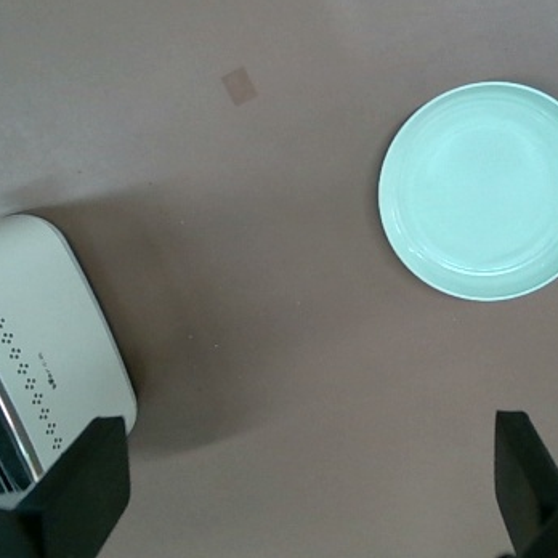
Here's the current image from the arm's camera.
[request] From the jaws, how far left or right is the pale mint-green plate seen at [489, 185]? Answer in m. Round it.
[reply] Should be 0.13 m to the right.
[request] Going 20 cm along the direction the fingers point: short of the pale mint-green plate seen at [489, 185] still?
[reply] Yep
